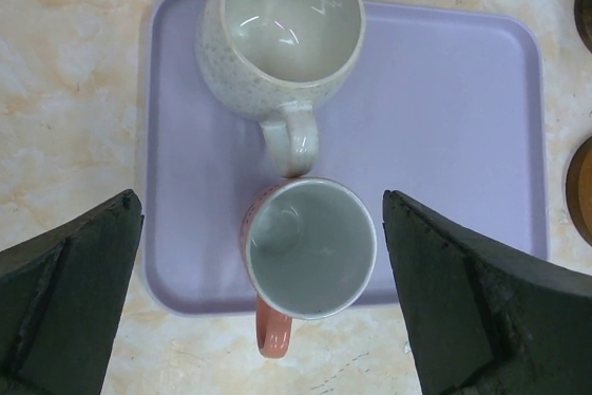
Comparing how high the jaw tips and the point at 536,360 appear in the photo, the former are higher.
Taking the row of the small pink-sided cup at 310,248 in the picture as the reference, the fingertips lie above it.
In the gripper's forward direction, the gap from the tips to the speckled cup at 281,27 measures 16.8 cm.
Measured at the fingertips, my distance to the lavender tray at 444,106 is 23.2 cm.
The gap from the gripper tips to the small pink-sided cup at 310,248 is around 12.9 cm.
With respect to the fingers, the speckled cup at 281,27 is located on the right.
